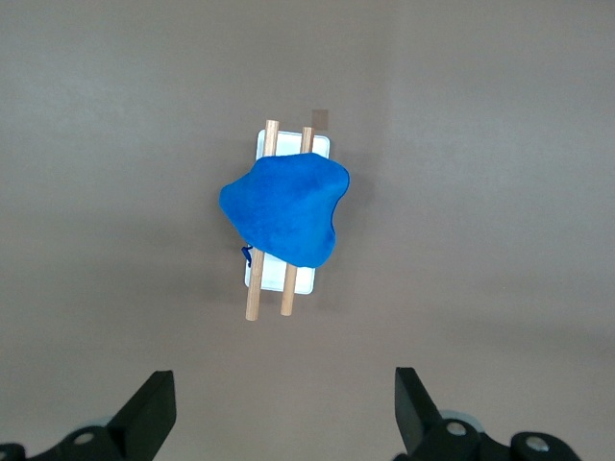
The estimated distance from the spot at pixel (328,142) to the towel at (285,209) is 163mm.
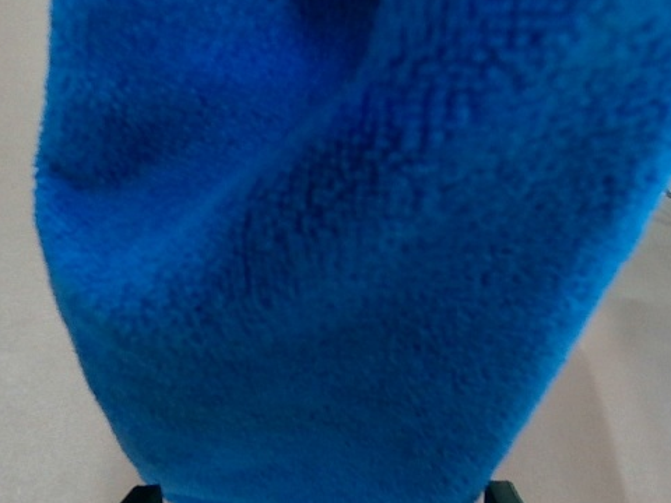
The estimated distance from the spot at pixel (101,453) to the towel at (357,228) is 292mm.
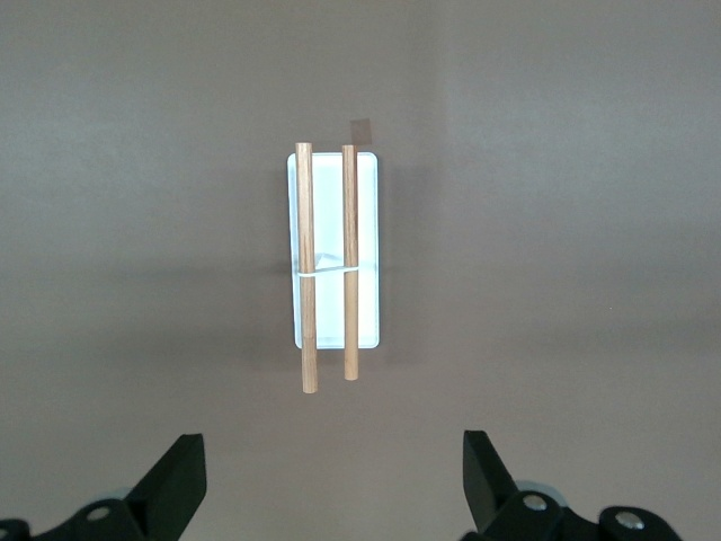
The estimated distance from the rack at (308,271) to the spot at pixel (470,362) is 279mm.
